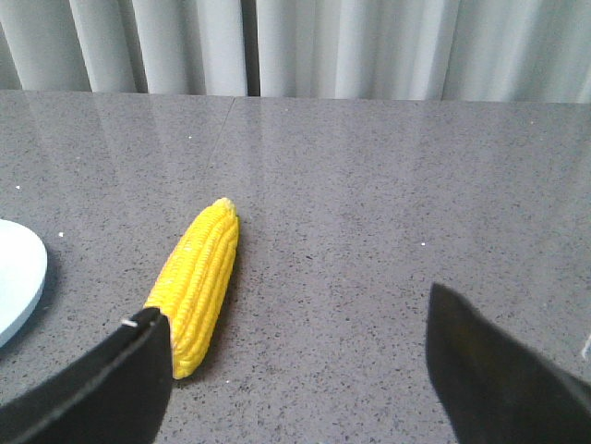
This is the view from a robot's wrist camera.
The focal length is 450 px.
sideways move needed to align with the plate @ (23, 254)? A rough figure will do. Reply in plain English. Seen from the wrist camera, the plate @ (23, 254) is offset from the fingertips by 23 cm left.
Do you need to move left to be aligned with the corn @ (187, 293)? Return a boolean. True
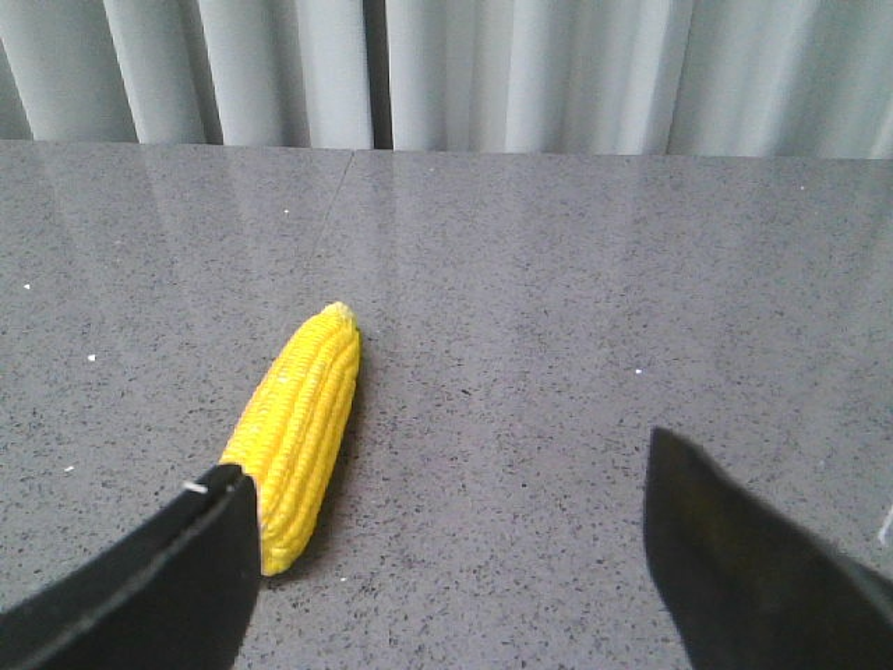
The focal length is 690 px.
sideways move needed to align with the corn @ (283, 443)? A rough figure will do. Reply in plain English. Seen from the wrist camera, the corn @ (283, 443) is offset from the fingertips by 7 cm left.
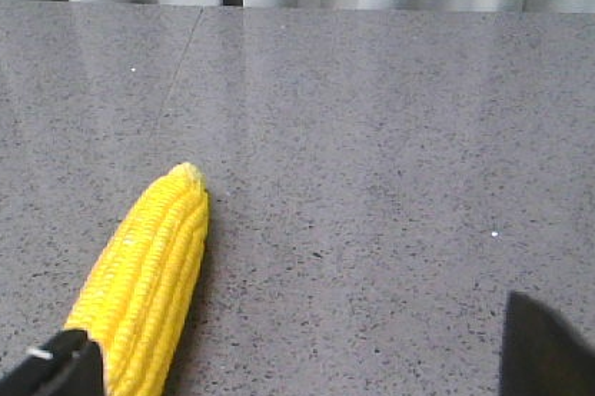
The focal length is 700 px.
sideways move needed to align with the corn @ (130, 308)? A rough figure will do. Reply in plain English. Seen from the wrist camera, the corn @ (130, 308) is offset from the fingertips by 7 cm left.
